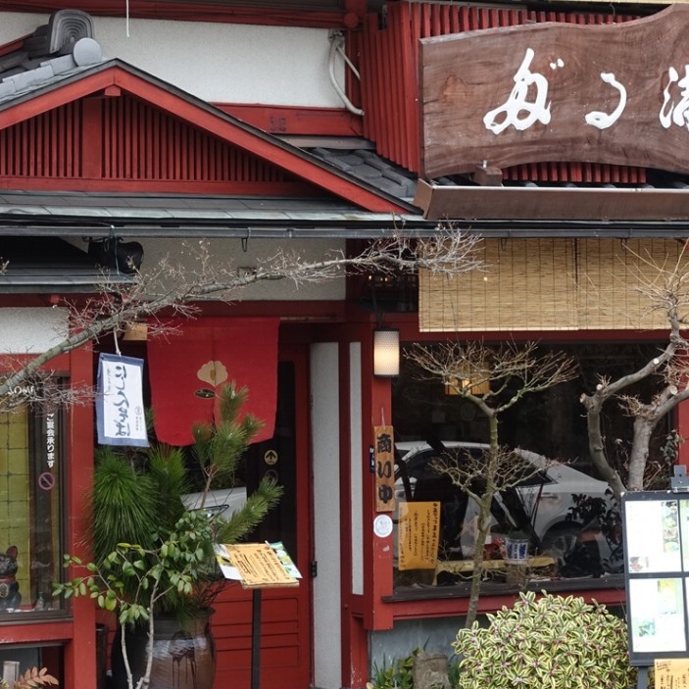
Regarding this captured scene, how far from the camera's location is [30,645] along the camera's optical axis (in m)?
10.9

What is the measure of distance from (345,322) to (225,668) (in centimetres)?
291

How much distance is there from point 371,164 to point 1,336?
11.4ft

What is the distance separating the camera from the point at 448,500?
42.9 ft

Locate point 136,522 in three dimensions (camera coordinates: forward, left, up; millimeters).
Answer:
(10875, 1367, -1173)

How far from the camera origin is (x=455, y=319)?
1202cm

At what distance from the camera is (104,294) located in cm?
1083

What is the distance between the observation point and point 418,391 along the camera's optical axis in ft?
42.4

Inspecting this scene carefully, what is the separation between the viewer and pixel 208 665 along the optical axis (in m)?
11.4

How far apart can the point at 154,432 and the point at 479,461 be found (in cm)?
262

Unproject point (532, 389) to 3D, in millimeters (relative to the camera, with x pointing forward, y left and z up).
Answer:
(12549, -1423, -341)

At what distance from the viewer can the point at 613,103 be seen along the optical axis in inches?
504

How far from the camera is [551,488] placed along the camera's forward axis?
13.4m

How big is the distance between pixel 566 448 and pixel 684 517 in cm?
233

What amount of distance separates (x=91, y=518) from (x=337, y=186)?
2889 millimetres

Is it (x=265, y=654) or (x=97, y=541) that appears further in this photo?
(x=265, y=654)

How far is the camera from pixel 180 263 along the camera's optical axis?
1210 centimetres

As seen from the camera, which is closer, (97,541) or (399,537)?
(97,541)

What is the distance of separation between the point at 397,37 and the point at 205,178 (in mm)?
1985

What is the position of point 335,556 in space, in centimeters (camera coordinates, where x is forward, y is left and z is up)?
(1305, 7, -167)
